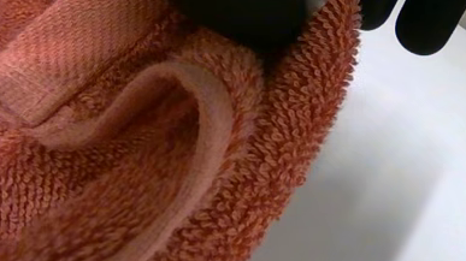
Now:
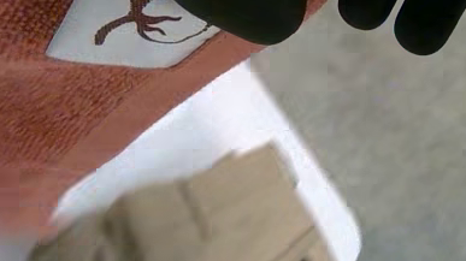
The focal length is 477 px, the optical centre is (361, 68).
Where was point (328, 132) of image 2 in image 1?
out of view
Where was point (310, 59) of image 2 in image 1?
out of view
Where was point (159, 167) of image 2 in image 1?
out of view
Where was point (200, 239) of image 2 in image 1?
out of view
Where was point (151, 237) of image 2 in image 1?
out of view
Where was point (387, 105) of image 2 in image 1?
out of view
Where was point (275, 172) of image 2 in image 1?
out of view
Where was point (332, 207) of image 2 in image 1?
out of view
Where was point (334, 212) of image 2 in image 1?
out of view
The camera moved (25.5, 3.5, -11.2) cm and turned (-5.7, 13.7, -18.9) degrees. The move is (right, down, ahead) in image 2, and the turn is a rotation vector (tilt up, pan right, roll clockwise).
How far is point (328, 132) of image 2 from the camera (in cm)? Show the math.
Match in image 1: out of view, so can't triangulate
Depth ~ 71.0 cm
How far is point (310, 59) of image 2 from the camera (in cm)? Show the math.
Match in image 1: out of view, so can't triangulate
Depth ~ 69.3 cm
